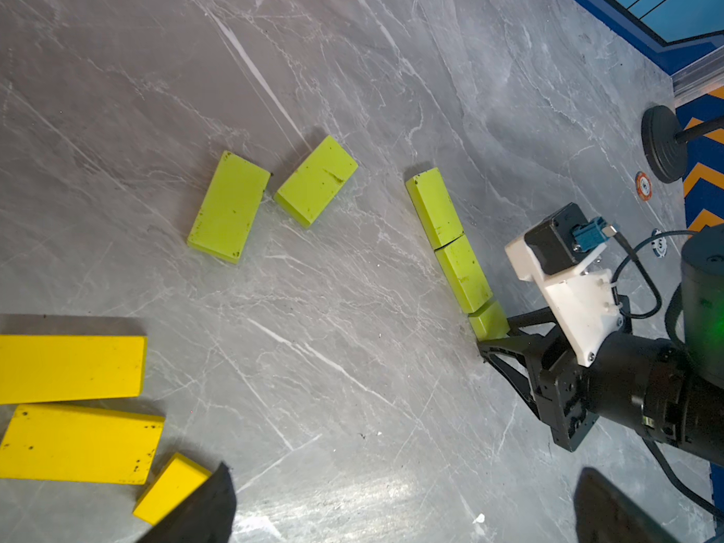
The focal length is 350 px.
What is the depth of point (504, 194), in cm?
36.4
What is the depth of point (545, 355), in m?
0.250
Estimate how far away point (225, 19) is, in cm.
24.2
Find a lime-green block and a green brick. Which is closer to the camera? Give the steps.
Lime-green block: pixel (233, 198), depth ≈ 21.8 cm
Green brick: pixel (427, 189), depth ≈ 29.7 cm
Depths: 21.8 < 29.7
Closer: lime-green block
